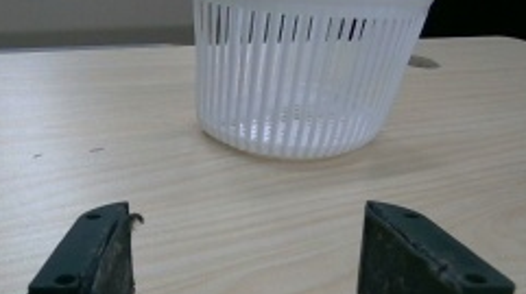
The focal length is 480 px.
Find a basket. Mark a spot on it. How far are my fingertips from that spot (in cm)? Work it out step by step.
Where the fingertips would meet: at (249, 234), depth ~ 11.4 cm
Basket: at (308, 62), depth ~ 24.9 cm
Forward = object depth - fingertip depth = 24.9 - 11.4 = 13.5 cm
Right of the fingertips ~ 4.3 cm
Down from the fingertips ~ -8.2 cm
Total distance = sqrt(forward**2 + right**2 + down**2) = sqrt(13.5**2 + 4.3**2 + (-8.2)**2) = 16.4 cm
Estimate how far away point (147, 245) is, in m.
0.209
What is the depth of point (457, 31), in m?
1.383
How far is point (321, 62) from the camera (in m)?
0.250
